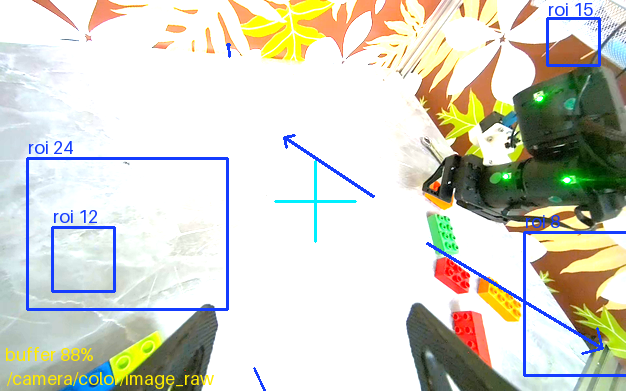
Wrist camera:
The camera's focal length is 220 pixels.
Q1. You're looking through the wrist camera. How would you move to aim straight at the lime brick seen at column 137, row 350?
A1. Left by 137 millimeters, down by 93 millimeters.

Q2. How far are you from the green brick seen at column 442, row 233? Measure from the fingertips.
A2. 366 millimeters.

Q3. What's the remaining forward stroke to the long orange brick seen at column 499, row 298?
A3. 185 millimeters.

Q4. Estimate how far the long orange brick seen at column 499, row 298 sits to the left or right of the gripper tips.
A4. Right by 308 millimeters.

